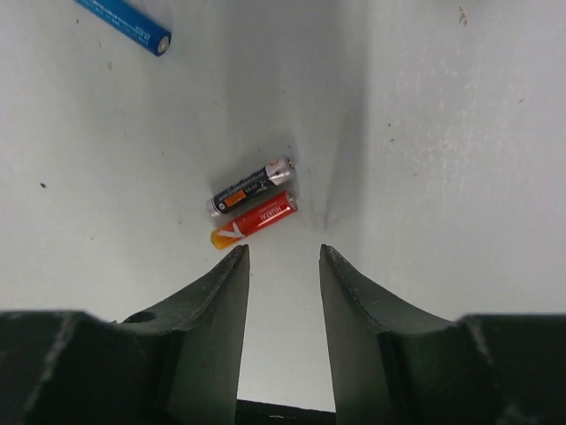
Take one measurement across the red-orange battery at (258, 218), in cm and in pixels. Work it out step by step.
Real span ≈ 4.3 cm
Edge pixels: (213, 244), (294, 199)
Apparent span = sqrt((294 - 213)^2 + (244 - 199)^2) = 93 px
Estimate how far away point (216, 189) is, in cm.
15.7
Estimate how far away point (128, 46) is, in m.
0.136
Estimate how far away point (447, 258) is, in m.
0.151
